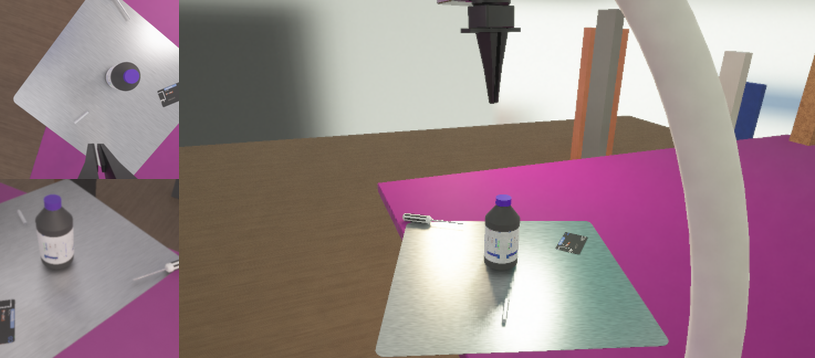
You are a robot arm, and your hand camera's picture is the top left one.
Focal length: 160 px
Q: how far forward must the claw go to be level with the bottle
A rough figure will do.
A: 207mm.
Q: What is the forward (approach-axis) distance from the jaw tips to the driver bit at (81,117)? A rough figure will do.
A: 334mm.
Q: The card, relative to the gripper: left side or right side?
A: Right.
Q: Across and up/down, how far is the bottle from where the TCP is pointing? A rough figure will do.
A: Right by 74mm, up by 76mm.
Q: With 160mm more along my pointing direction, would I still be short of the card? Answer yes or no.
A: Yes.
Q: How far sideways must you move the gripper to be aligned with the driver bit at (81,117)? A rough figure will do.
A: Left by 18mm.
